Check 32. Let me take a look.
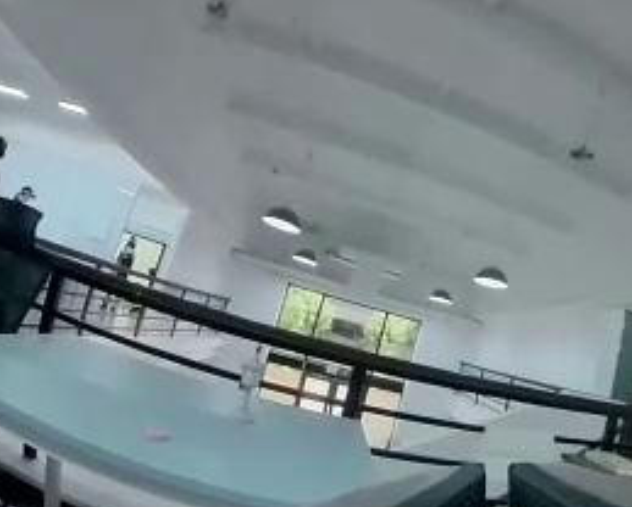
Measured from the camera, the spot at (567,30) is 2.16 m away.
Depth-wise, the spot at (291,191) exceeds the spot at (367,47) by 3.73 m.
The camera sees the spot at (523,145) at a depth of 3.63 m.
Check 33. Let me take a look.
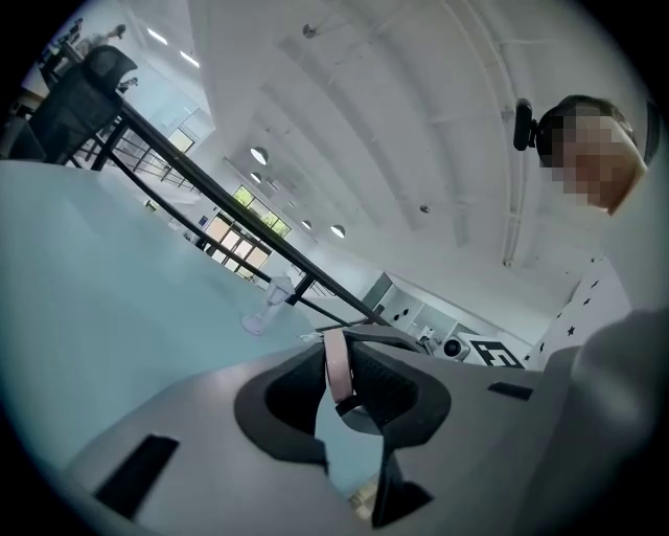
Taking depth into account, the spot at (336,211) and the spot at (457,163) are 4.78 m apart.
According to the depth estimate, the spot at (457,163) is 1.91 m from the camera.
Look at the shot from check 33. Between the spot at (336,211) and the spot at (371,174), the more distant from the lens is the spot at (336,211).
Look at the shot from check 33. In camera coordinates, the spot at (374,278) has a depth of 5.12 m.
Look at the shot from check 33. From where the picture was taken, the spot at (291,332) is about 0.62 m away.
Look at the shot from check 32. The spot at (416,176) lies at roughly 5.36 m from the camera.
